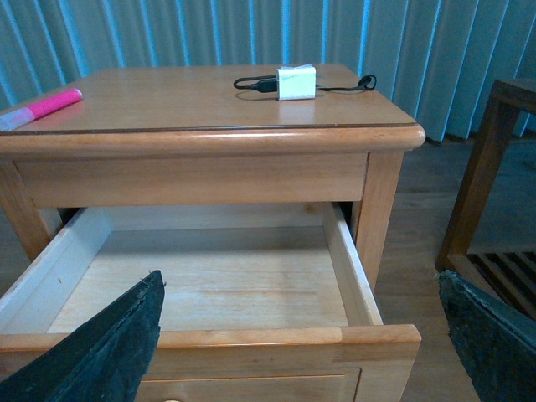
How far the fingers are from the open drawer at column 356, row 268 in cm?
25.4 cm
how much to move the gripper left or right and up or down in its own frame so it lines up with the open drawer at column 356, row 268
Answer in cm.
right 8.0 cm and down 15.5 cm
